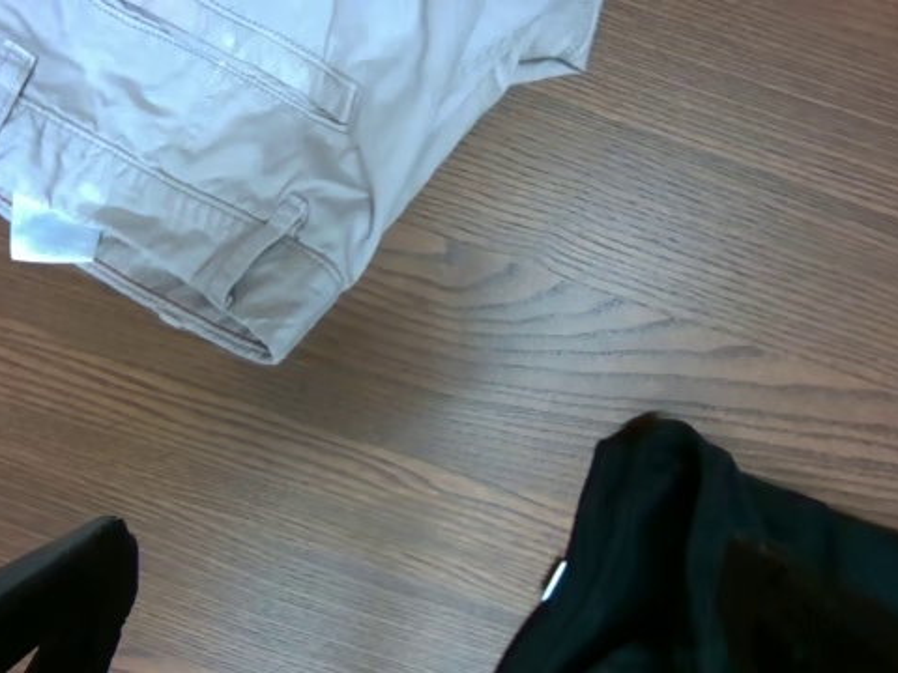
If you pull the black garment at <672, 505> toward the centre of the photo, on which side of it are you, left or right? Left.
If the camera had to dodge the black garment at <672, 505>, which way should it dodge, left or right? Left.
